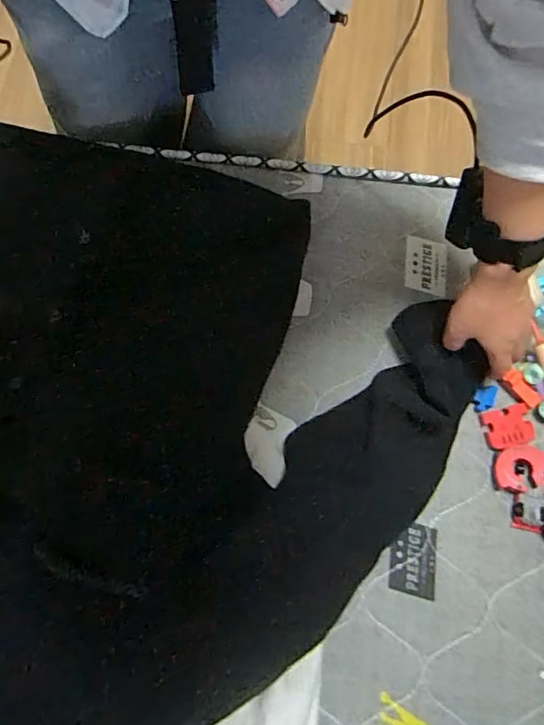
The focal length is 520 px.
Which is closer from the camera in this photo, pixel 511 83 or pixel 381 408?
pixel 511 83

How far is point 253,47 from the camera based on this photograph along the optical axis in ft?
1.550

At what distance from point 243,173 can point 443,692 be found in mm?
588

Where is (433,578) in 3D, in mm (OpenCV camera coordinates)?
(165, 214, 538)

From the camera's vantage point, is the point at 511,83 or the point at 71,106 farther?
the point at 71,106

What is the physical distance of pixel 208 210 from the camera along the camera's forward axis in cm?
62.8

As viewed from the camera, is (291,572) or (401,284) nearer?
(291,572)

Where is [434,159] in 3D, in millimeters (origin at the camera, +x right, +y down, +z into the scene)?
(372, -464, 1104)

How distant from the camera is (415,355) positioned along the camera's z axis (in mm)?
537

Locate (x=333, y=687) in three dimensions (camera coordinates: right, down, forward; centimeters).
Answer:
(6.1, 30.1, 52.5)

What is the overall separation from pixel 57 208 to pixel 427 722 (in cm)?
64.7

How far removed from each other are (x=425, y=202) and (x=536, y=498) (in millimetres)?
355

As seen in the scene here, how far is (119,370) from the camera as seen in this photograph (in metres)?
0.601

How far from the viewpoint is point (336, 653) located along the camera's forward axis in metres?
0.528

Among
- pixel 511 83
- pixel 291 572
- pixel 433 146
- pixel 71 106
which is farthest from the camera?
pixel 433 146

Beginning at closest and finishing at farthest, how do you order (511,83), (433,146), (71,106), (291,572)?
(511,83) → (291,572) → (71,106) → (433,146)

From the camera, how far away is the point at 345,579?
1.675ft

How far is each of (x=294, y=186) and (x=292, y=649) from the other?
1.607ft

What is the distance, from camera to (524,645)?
520 mm

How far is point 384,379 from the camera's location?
55.4 centimetres

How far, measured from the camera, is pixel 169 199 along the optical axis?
629 millimetres

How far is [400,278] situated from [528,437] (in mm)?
223

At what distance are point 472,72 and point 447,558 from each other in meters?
0.454
